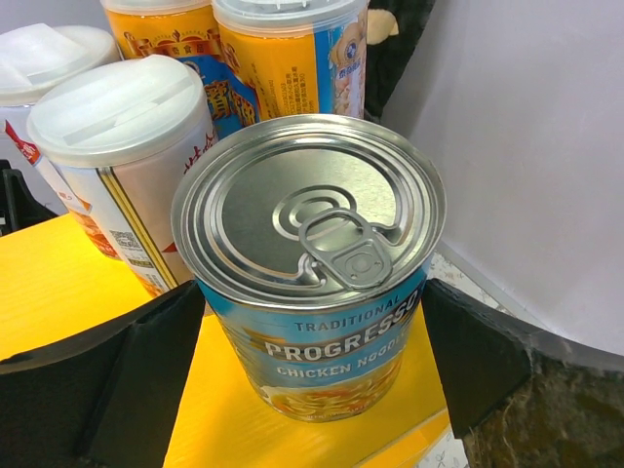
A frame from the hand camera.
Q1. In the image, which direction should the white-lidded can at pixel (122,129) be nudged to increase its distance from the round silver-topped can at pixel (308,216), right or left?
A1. Left

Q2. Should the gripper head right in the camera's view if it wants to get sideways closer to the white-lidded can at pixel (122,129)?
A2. No

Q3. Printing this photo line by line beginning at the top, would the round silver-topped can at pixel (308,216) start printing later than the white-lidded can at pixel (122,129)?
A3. Yes

